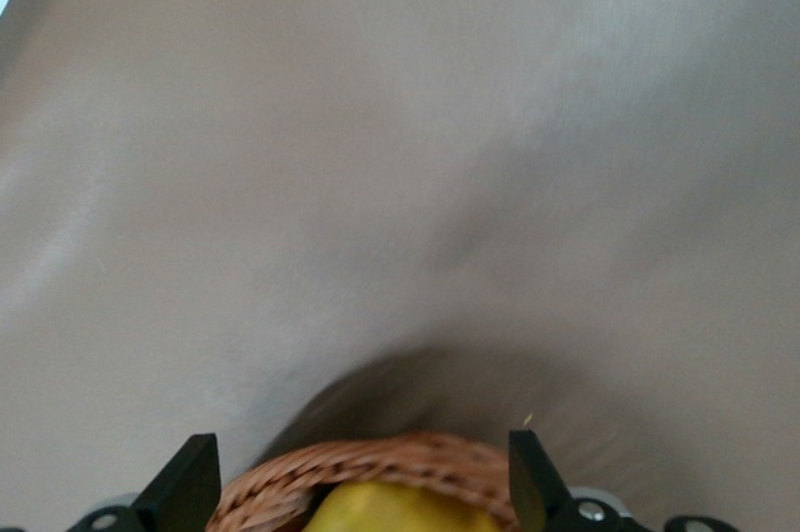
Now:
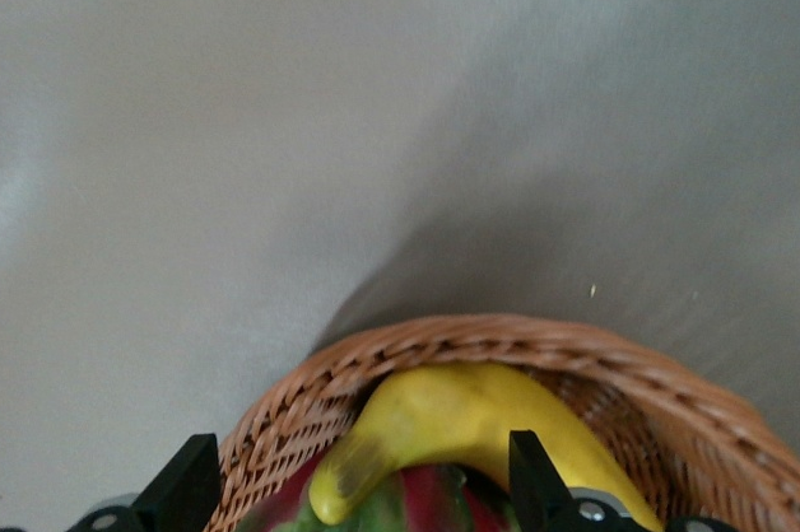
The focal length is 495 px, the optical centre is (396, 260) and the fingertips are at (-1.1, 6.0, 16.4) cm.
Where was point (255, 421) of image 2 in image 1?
[227, 499]
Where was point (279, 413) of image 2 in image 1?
[248, 497]
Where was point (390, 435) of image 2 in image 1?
out of view
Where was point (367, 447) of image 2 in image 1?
out of view
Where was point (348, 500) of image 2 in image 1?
out of view
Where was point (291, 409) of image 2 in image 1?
[258, 496]
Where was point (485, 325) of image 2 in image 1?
[428, 457]
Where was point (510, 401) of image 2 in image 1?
[436, 524]
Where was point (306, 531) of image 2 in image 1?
out of view
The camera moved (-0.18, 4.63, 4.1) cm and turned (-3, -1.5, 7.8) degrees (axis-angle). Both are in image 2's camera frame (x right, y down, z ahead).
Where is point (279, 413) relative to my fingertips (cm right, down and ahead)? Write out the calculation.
Match in image 1: (248, 497)
Lens distortion: small
With the camera's turn undone = (248, 497) rotated by (3, 1.5, -7.8) degrees = (296, 481)
Parallax in y = 481 − 413 = 68 px
Pixels from centre = 481 − 260 = 221 px
Depth = (focal length × move down − pixels from centre × move ahead) ÷ parallax = (495 × 4.63 − 221 × 4.1) ÷ 68 = (2291.85 − 906.1) ÷ 68 = 1385.75 ÷ 68 = 20.4 cm
Right of the camera = (x − centre x) × depth ÷ focal length = (279 − 396) × 20.4 ÷ 495 = -4.8 cm
Down from the camera = (y − centre y) × depth ÷ focal length = (413 − 260) × 20.4 ÷ 495 = 6.3 cm
Offset = (right, down, depth) − fingertips = (-4.8, 6.3, 20.4) − (-1.1, 6.0, 16.4) = (-3.7, 0.3, 4.0) cm
Between the fingers? no
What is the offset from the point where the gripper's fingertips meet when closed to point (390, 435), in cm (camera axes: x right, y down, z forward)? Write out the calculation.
Match in image 1: out of view, so can't triangulate
Estimated depth ≈ 17.0 cm
Right of the camera = (x − centre x) × depth ÷ focal length = (390 − 396) × 17.0 ÷ 495 = -0.2 cm
Down from the camera = (y − centre y) × depth ÷ focal length = (435 − 260) × 17.0 ÷ 495 = 6.0 cm
Offset = (right, down, depth) − fingertips = (-0.2, 6.0, 17.0) − (-1.1, 6.0, 16.4) = (0.9, 0.0, 0.6) cm
Between the fingers? maybe
